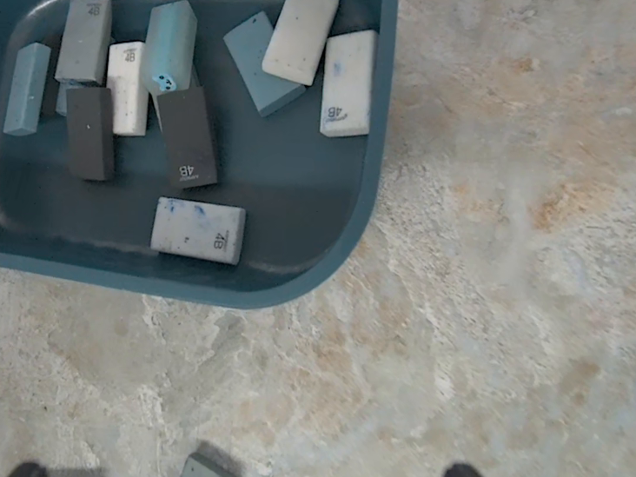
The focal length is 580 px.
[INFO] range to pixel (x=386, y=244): 0.270 m
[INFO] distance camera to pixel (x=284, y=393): 0.273 m
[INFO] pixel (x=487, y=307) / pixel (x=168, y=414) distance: 0.153 m
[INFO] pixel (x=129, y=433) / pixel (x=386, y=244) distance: 0.149 m
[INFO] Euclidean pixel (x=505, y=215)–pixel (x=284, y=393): 0.121 m
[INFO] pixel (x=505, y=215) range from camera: 0.262 m
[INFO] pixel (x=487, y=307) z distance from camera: 0.260 m
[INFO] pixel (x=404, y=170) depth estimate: 0.272 m
